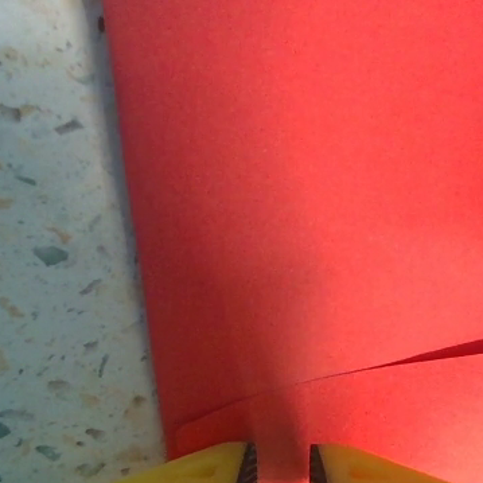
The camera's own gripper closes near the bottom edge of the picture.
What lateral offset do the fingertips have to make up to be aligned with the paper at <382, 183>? right 17 millimetres
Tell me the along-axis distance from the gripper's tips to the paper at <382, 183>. approx. 23 millimetres
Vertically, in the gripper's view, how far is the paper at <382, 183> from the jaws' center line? up 45 millimetres
